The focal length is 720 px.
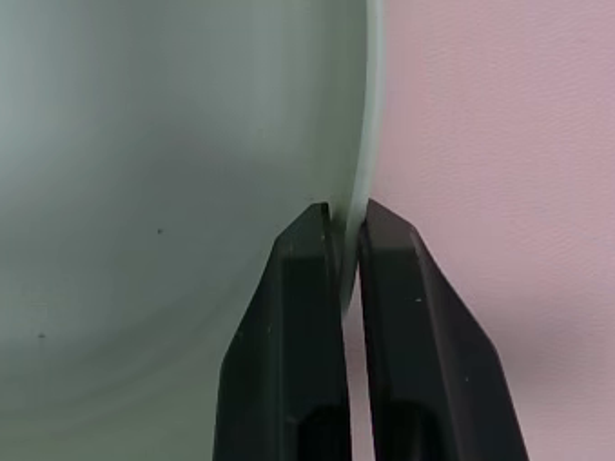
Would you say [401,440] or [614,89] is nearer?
[401,440]

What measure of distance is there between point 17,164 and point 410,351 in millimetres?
111

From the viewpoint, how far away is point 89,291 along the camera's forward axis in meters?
0.160

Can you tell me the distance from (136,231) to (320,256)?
0.194 ft

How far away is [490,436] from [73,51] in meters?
0.117

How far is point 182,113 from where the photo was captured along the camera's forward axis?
14.5 cm

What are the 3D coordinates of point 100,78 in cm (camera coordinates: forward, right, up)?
(15.0, -4.4, 3.2)

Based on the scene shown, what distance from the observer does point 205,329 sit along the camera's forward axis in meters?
0.149

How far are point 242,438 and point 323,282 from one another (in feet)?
0.091

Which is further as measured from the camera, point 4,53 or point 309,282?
point 4,53

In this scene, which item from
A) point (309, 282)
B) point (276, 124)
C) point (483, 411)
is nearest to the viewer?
point (483, 411)

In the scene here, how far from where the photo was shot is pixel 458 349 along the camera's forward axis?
9.1 centimetres

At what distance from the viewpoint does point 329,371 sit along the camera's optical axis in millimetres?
90

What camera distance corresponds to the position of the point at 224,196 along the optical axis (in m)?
0.144

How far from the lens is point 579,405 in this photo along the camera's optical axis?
0.537 feet

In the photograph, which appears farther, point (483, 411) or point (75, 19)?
point (75, 19)

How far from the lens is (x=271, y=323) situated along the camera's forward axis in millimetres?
99

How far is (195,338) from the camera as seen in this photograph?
0.150 meters

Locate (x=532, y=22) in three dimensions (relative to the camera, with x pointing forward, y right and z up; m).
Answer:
(0.150, 0.048, 0.044)

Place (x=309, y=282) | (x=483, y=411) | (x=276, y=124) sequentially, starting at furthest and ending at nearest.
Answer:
(x=276, y=124) → (x=309, y=282) → (x=483, y=411)

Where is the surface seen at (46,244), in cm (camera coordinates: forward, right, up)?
(16.3, -6.0, -0.3)

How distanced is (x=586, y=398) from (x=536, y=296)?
0.026 m
